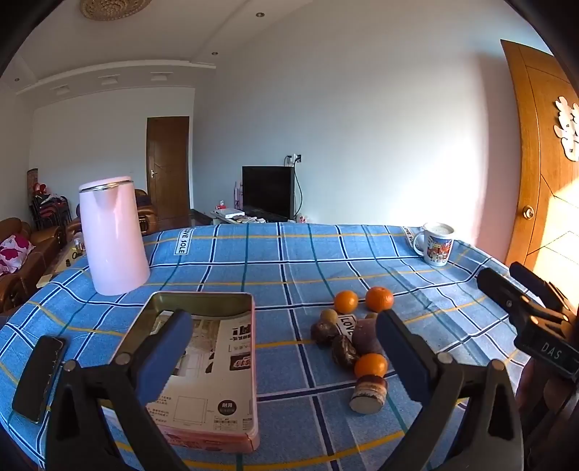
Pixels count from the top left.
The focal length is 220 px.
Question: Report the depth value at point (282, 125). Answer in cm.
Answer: 187.2 cm.

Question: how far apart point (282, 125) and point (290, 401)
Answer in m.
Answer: 2.136 m.

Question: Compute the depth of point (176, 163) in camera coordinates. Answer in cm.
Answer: 383.6 cm.

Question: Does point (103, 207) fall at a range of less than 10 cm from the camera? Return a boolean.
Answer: False

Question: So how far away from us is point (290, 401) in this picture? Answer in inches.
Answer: 7.2 in.

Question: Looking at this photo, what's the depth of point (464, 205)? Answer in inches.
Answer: 36.2 in.

